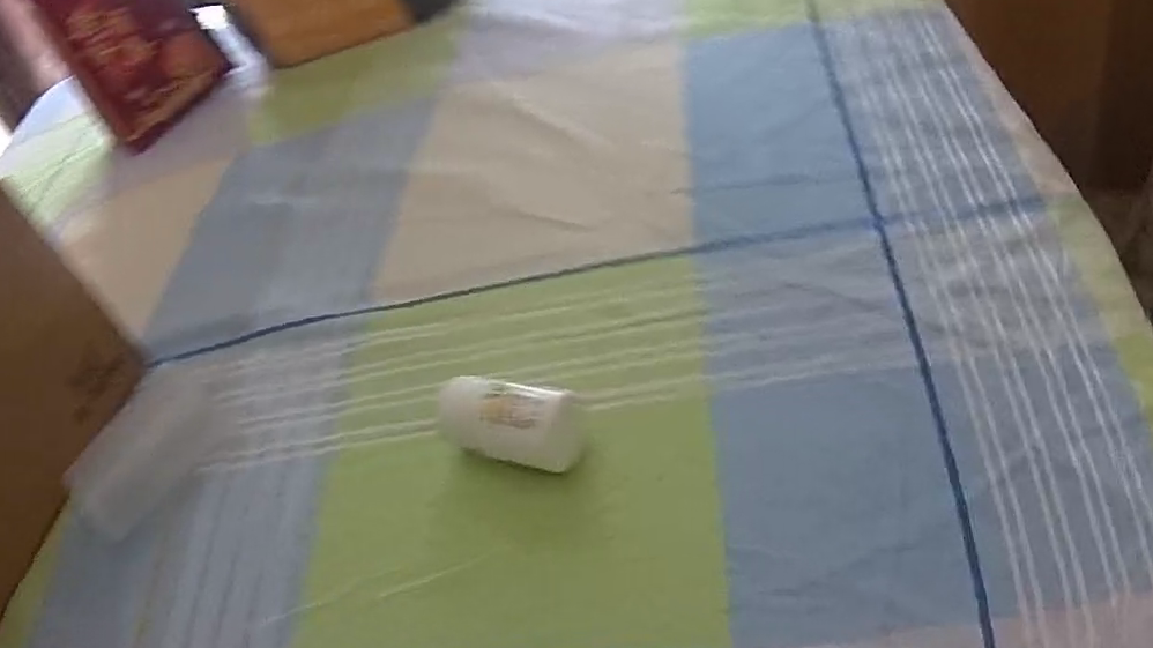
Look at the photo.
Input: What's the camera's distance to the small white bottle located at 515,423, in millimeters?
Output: Close to 286mm.
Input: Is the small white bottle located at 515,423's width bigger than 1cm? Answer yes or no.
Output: Yes
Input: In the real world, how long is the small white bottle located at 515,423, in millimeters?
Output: I make the small white bottle located at 515,423 about 54mm.
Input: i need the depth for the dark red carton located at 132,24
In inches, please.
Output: I'd say 19.5in.
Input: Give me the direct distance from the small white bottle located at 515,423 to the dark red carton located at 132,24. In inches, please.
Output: roughly 18.6in
